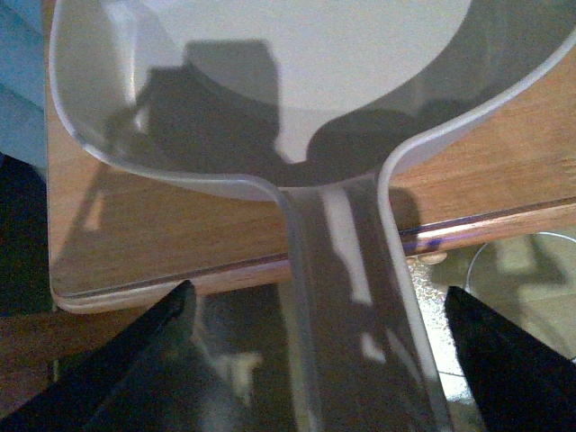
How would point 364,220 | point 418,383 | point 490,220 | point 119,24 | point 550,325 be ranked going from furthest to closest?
point 550,325 > point 119,24 > point 490,220 > point 364,220 > point 418,383

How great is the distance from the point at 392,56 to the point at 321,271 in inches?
5.16

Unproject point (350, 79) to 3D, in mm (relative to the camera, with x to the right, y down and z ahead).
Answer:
(31, -70, 178)

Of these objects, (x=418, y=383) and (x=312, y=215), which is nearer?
(x=418, y=383)

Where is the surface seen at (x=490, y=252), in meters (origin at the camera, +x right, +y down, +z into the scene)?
(0.362, 0.056, 0.637)

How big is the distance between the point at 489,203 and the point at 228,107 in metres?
0.133

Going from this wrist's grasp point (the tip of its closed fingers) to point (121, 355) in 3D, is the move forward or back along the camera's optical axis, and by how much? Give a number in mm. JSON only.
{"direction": "back", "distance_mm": 30}

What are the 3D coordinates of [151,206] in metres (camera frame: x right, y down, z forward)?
(-0.070, -0.007, 0.185)

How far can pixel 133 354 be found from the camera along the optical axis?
2.82 inches

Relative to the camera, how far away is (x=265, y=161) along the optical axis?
176mm

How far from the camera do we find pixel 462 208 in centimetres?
15.9

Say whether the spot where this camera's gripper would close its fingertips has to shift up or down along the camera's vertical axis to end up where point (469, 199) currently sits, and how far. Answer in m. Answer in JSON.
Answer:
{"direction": "up", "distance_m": 0.031}

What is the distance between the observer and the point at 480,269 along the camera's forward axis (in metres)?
0.634

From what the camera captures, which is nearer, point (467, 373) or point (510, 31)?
point (467, 373)

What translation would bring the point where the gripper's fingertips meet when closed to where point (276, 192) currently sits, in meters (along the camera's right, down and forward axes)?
(-0.012, -0.030, 0.002)

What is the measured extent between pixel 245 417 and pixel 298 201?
697mm

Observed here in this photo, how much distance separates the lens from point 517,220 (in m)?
0.155

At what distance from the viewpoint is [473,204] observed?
0.158m

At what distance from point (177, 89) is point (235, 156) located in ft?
0.173

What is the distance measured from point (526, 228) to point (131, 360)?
164mm

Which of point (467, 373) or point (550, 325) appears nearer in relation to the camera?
point (467, 373)

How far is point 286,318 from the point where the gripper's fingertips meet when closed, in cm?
61.7

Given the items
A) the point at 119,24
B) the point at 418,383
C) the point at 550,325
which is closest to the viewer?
the point at 418,383

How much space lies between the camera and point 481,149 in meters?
0.162

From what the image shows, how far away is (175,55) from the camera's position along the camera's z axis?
197mm

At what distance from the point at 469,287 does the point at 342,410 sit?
63.5 cm

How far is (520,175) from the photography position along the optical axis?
15.7cm
